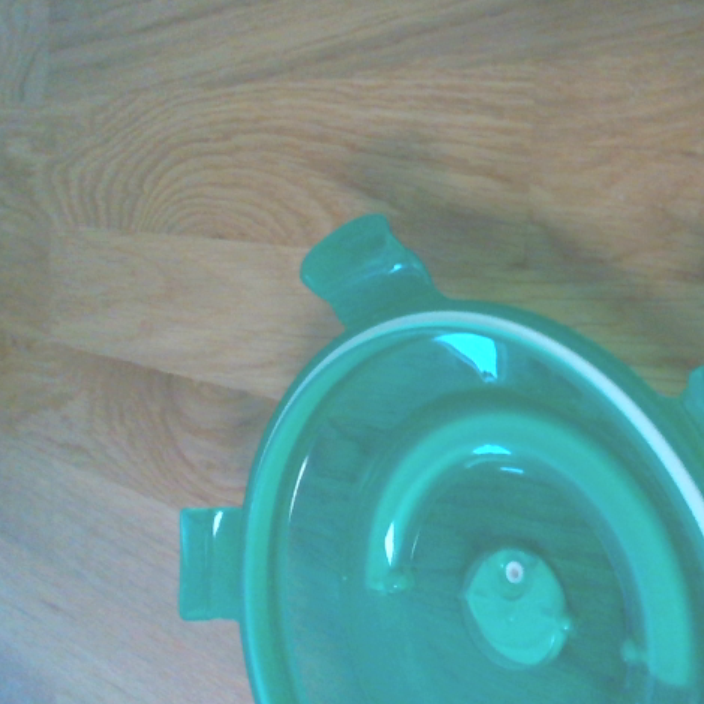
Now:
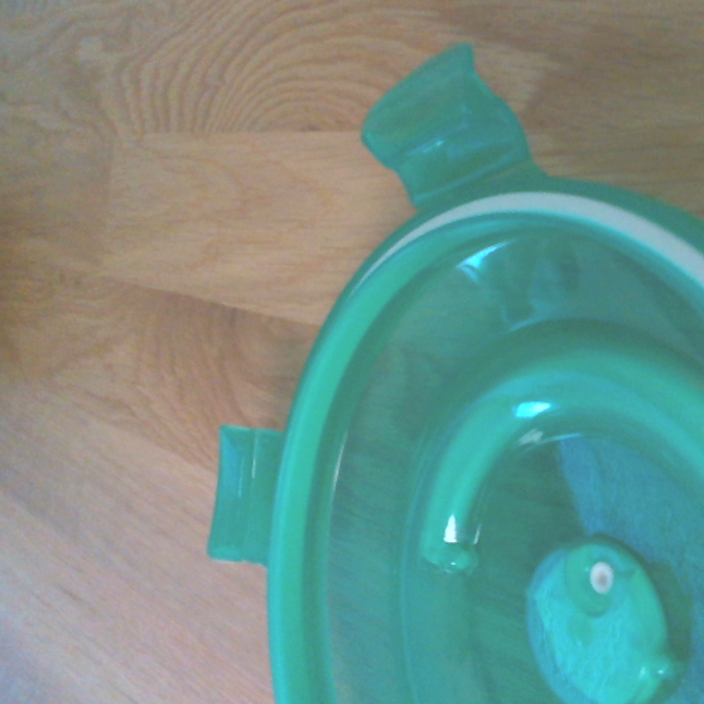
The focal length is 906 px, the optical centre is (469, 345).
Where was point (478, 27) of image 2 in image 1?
[338, 176]
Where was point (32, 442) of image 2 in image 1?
[1, 480]
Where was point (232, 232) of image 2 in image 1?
[162, 314]
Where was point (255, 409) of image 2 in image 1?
[195, 454]
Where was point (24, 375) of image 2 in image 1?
out of view
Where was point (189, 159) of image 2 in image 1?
[119, 251]
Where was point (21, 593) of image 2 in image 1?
[6, 607]
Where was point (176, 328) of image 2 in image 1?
[121, 388]
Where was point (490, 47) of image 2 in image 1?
[348, 192]
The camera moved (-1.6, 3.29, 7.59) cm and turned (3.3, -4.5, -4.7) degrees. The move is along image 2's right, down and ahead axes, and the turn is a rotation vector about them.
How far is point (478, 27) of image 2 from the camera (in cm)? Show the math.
In image 1: (338, 176)
Lens distortion: small
Without the rotation = (338, 176) rotated by (-3.3, 4.5, 4.7) degrees = (423, 223)
Parallax in y = 223 − 27 = 196 px
Pixels from centre = 223 − 345 = -122 px
Depth = (focal length × move down − pixels from centre × move ahead) ÷ parallax = (906 × 3.29 − (-122) × 7.59) ÷ 196 = (2980.74 − (-925.98)) ÷ 196 = 3906.72 ÷ 196 = 19.9 cm
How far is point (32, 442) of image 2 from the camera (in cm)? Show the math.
In image 1: (1, 480)
Lens distortion: small
Without the rotation = (1, 480) rotated by (-3.3, 4.5, 4.7) degrees = (73, 493)
Parallax in y = 493 − 442 = 51 px
Pixels from centre = 493 − 345 = 148 px
Depth = (focal length × move down − pixels from centre × move ahead) ÷ parallax = (906 × 3.29 − 148 × 7.59) ÷ 51 = (2980.74 − 1123.32) ÷ 51 = 1857.42 ÷ 51 = 36.4 cm
